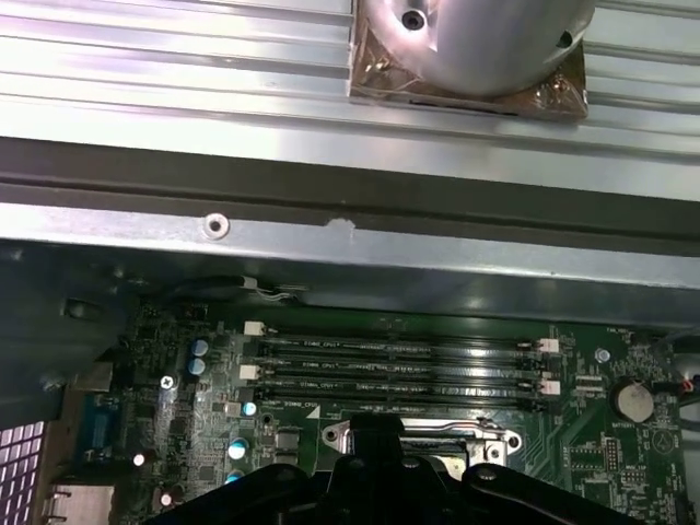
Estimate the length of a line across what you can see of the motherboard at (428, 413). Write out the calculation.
Physical size: about 30.7 cm
Edges: (89, 413), (678, 413)
Size in the image = 678 - 89 = 589 px
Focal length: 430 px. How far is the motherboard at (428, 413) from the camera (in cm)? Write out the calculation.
Distance = focal length * physical size / size in the image = 430 * 30.7 / 589 = 22.4 cm
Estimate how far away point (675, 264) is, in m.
0.088
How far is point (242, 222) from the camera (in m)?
0.081
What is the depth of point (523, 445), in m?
0.225
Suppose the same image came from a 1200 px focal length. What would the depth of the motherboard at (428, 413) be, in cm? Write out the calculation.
Distance = focal length * physical size / size in the image = 1200 * 30.7 / 589 = 62.5 cm
